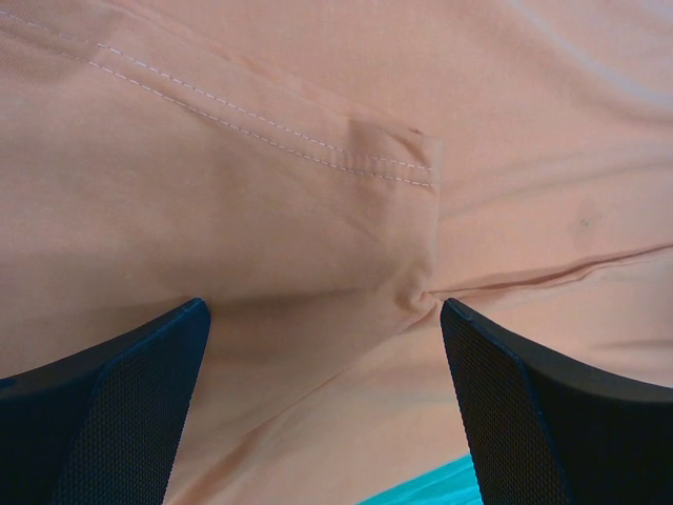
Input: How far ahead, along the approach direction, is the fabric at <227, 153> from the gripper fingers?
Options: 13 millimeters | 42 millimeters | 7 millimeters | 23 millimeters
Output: 42 millimeters
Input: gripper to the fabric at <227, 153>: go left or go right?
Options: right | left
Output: left
